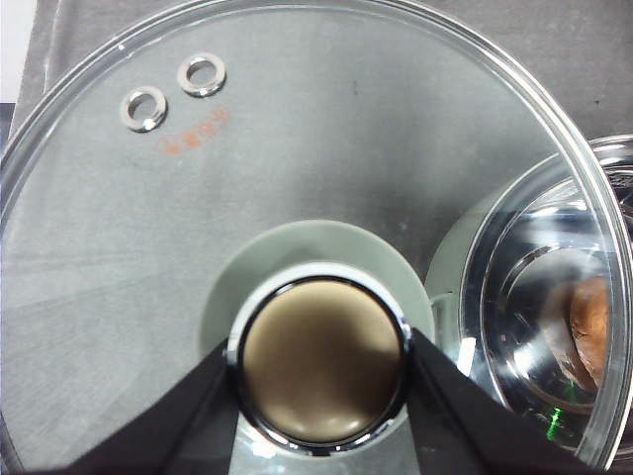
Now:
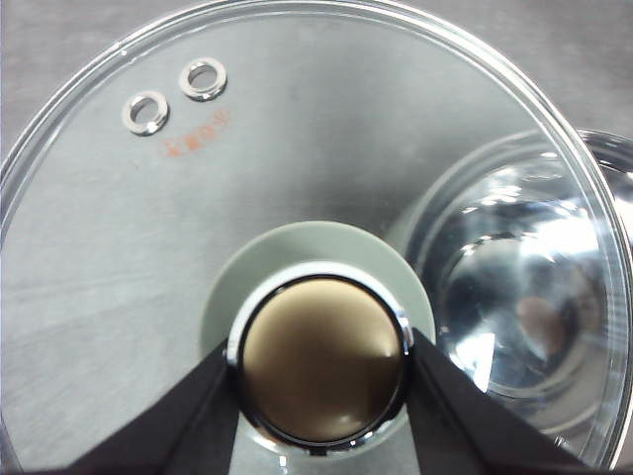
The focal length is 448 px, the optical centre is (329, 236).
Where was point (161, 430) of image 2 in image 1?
on the gripper
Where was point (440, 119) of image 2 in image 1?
[506, 120]
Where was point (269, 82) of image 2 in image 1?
[331, 78]
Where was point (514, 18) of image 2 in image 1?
[589, 17]
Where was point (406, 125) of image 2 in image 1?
[469, 125]
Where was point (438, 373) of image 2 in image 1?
on the gripper
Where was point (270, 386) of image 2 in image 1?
moved
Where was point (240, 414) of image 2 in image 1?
on the gripper
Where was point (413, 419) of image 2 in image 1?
on the gripper
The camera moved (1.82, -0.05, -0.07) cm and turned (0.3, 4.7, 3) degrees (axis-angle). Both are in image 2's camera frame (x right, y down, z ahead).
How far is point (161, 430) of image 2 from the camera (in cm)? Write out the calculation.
Match in image 1: it moves with the camera, so can't triangulate
Estimated depth ≈ 7.8 cm
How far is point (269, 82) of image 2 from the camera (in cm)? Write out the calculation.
Match in image 1: (331, 78)
Lens distortion: small
With the camera's turn undone = (331, 78) rotated by (-0.3, -4.7, -3) degrees = (286, 81)
Parallax in x = 286 - 269 = 17 px
Pixels from centre = 286 - 329 = -43 px
Depth = (focal length * move right - pixels from centre * move ahead) / parallax = (448 * 1.82 - (-43) * (-0.07)) / 17 = (815.36 - 3.01) / 17 = 812.35 / 17 = 47.8 cm
